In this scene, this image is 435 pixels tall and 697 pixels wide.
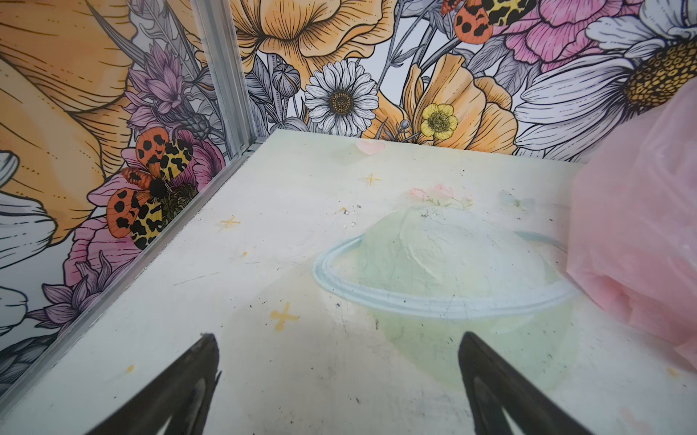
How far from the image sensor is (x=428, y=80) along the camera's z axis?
37.9 cm

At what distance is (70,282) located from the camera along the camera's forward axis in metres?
0.244

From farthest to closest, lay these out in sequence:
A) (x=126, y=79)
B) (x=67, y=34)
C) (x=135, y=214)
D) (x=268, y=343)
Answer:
(x=135, y=214) > (x=126, y=79) > (x=67, y=34) > (x=268, y=343)

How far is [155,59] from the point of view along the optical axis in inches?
11.89

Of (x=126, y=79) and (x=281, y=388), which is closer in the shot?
(x=281, y=388)

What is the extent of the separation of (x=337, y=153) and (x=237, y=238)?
213mm

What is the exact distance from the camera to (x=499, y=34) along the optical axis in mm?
330

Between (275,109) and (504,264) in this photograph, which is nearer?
(504,264)

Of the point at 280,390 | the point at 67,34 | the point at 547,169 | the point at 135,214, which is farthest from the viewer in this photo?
the point at 547,169

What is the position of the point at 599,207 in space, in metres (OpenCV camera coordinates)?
(0.251, -0.002, 0.236)

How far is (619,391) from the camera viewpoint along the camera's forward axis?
0.568 feet

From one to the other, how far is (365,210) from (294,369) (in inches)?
7.15

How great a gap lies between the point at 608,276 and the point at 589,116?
27.8 cm

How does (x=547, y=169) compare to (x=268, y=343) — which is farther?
(x=547, y=169)

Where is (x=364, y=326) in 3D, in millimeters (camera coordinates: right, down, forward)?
(20, 91, 204)

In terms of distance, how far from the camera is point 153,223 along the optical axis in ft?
1.073

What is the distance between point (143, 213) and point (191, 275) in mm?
141

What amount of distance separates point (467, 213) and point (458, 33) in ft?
0.770

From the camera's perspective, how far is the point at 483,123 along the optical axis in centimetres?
40.0

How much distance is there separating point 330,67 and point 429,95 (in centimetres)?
16.5

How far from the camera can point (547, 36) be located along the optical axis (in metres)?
0.321

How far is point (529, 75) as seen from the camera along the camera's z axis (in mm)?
350

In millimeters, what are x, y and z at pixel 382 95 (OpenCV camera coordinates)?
(71, -178, 406)
